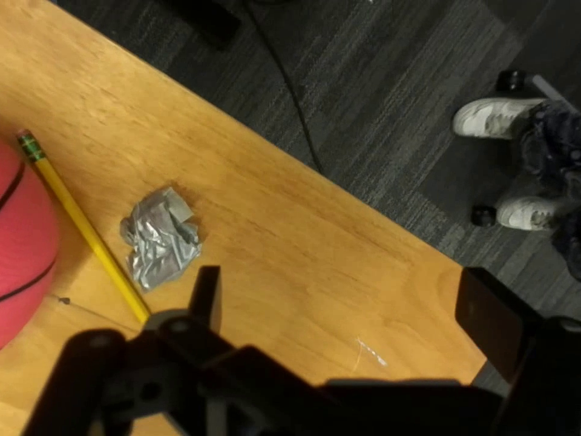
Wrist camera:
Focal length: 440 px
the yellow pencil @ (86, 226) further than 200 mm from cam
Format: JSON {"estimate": true}
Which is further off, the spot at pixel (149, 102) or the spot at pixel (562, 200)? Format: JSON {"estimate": "spot at pixel (562, 200)"}
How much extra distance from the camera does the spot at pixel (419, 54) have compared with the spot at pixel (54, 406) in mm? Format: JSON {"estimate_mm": 1140}
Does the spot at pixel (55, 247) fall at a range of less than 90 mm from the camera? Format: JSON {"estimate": false}
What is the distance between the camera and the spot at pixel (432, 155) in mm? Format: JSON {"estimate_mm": 1305}
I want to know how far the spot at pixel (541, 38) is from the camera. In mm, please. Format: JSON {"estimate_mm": 1315}
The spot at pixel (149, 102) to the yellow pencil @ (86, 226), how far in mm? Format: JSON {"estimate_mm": 79}
